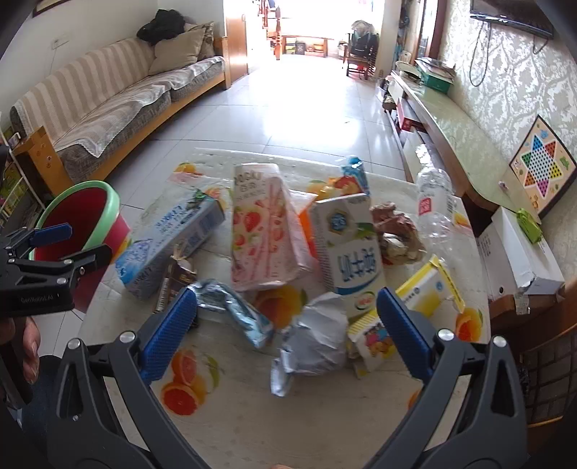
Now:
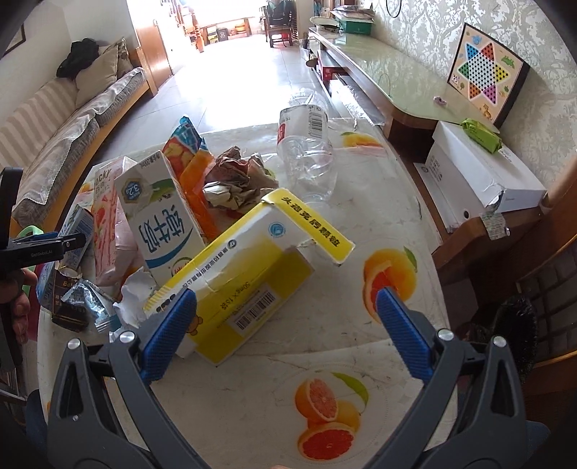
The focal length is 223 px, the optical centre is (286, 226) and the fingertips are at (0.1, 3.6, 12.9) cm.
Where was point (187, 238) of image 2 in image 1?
[376, 277]
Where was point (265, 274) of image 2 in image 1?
[430, 314]
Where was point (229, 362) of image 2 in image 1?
[370, 376]
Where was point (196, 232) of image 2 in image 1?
[382, 273]
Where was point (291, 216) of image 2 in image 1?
[444, 278]
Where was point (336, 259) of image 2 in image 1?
[460, 310]
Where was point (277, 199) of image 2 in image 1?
[437, 263]
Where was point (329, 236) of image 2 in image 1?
[457, 295]
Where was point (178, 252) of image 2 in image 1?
[366, 286]
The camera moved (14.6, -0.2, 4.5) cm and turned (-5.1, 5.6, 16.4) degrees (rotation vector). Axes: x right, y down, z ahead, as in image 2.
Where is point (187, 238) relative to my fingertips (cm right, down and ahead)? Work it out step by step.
In image 1: (376, 277)
Lens distortion: too large to triangulate
Depth ≈ 15.6 cm
Right of the camera ≈ -7.5 cm
Down from the camera ≈ 0.9 cm
Offset = (right, down, depth) - fingertips = (-7.5, 0.9, 15.6) - (0.1, 3.6, 12.9) = (-7.6, -2.7, 2.7) cm
Between the fingers? no
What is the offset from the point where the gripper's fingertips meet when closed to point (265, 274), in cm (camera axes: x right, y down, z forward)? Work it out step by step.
In image 1: (430, 314)
Lens distortion: too large to triangulate
Depth ≈ 13.7 cm
Right of the camera = (x - centre x) × depth / focal length = (265 - 286) × 13.7 / 223 = -1.3 cm
Down from the camera = (y - centre y) × depth / focal length = (274 - 226) × 13.7 / 223 = 2.9 cm
Offset = (right, down, depth) - fingertips = (-1.3, 2.9, 13.7) - (0.1, 3.6, 12.9) = (-1.4, -0.7, 0.8) cm
Between the fingers? maybe
